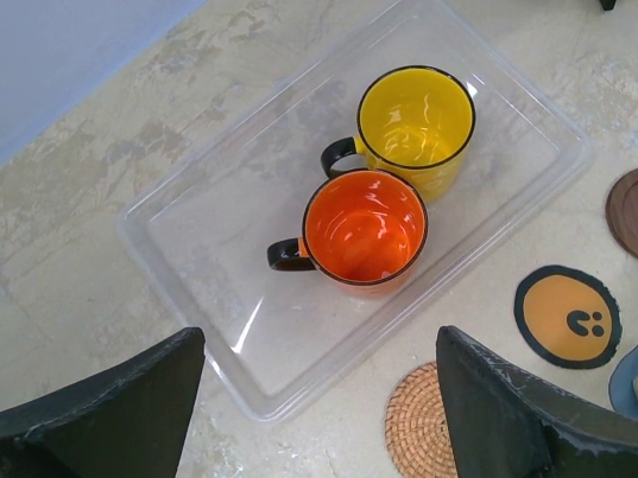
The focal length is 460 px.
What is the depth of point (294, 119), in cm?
45.4
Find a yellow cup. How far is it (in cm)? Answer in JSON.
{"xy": [417, 119], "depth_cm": 40.8}
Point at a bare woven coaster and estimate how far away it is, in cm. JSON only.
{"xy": [419, 428], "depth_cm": 37.2}
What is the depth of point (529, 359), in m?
0.380
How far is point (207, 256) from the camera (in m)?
0.428
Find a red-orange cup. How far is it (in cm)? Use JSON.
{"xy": [366, 227], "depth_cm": 40.1}
